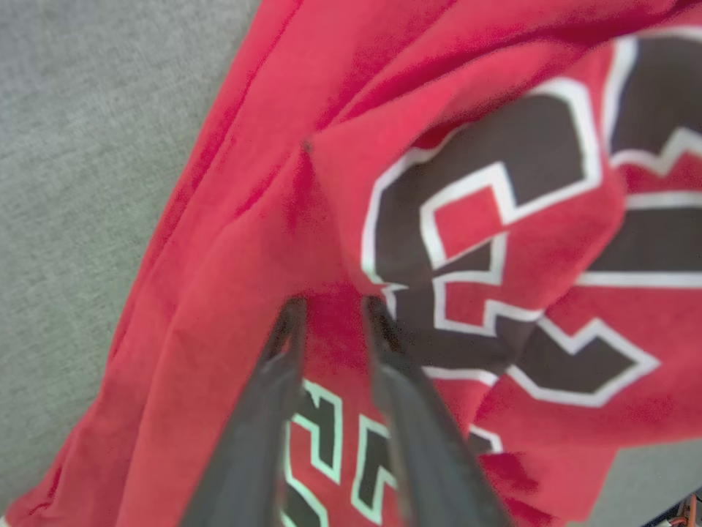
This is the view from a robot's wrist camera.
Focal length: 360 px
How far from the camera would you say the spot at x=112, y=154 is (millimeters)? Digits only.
113
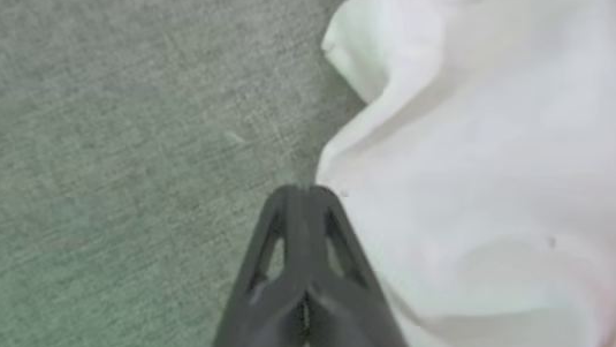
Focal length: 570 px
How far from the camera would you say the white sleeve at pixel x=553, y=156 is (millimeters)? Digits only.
122
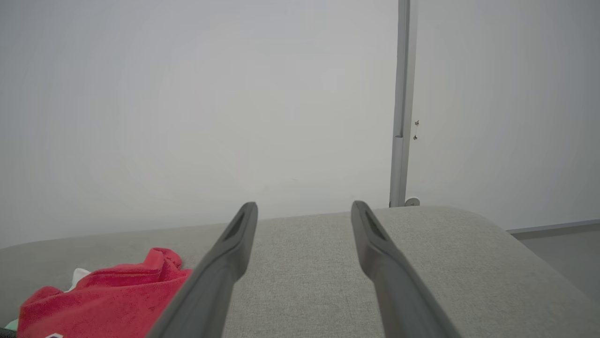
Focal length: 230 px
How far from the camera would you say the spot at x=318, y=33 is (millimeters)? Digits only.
498
